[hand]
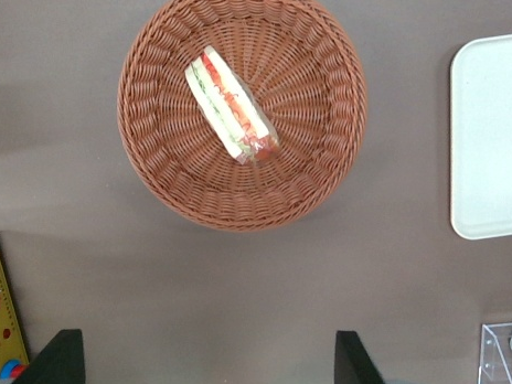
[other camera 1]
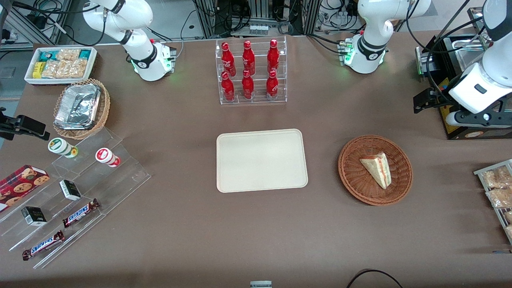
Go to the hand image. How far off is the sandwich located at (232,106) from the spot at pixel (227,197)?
The direct distance between the spot at pixel (227,197) and the sandwich located at (232,106) works out to 14.8 cm.
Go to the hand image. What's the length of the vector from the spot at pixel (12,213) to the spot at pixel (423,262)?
Between the spot at pixel (12,213) and the spot at pixel (423,262), the distance is 59.0 cm.
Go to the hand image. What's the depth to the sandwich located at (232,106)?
Along the camera's viewing axis, the sandwich located at (232,106) is 45.9 cm out.
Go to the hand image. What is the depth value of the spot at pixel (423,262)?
Judging by eye, the spot at pixel (423,262) is 62.2 cm from the camera.
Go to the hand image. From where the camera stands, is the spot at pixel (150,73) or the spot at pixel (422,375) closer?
Looking at the spot at pixel (150,73) and the spot at pixel (422,375), the camera sits closer to the spot at pixel (150,73).
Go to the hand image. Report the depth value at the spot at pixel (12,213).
The range from the camera to the spot at pixel (12,213) is 59.2 cm.
